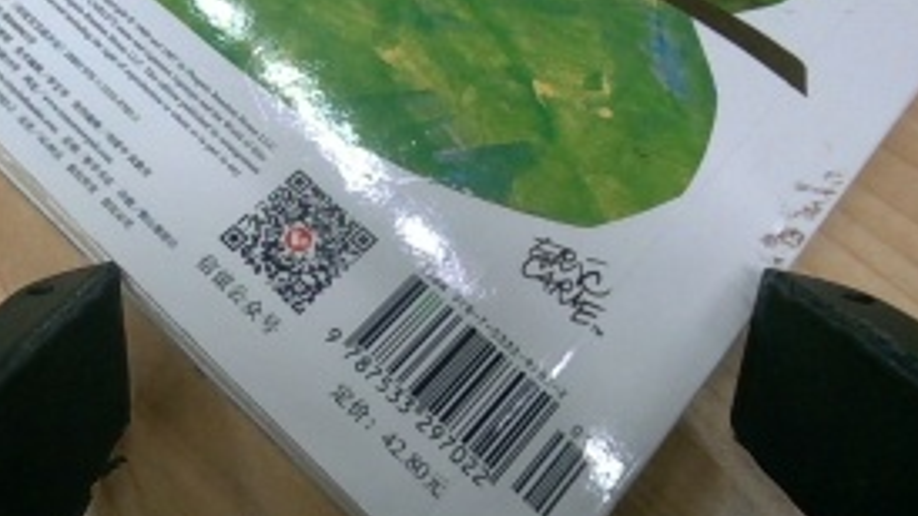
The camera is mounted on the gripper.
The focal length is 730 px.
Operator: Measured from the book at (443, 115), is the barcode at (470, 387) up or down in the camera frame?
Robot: Down.
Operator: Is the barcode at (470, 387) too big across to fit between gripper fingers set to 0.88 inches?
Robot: Nope.
